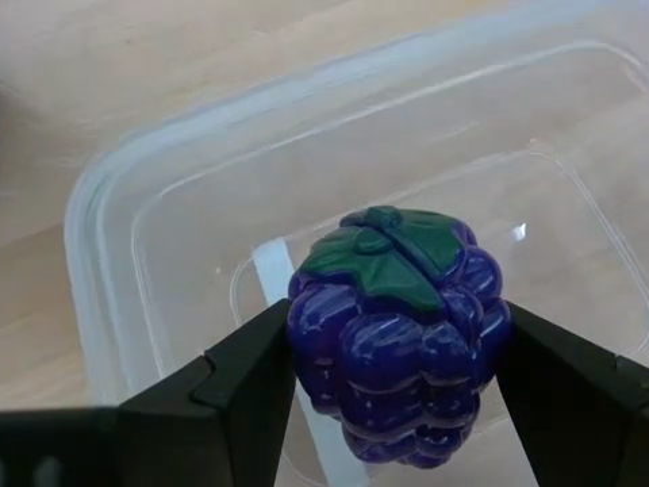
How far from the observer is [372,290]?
78mm

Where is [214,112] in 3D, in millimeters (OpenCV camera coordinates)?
(-43, -51, 175)

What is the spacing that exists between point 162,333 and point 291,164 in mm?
74

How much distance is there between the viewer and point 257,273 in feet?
0.497

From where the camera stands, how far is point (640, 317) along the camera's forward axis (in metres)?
0.137

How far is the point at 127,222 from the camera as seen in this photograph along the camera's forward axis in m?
0.162

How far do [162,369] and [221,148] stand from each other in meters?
0.082

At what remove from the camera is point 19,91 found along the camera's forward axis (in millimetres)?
184

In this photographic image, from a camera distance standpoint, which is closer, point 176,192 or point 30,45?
point 176,192

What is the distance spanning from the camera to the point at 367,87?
0.174 m

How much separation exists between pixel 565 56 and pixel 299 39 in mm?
111

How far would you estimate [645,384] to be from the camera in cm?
6.0

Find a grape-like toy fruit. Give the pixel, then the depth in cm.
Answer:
[396,329], 7.4 cm

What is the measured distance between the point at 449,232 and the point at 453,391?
3.0cm

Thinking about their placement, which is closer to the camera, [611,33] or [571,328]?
[571,328]

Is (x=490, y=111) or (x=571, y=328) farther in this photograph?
(x=490, y=111)

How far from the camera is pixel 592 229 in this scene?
0.487 ft

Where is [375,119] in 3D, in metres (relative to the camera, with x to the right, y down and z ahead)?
(0.020, -0.048, 0.169)
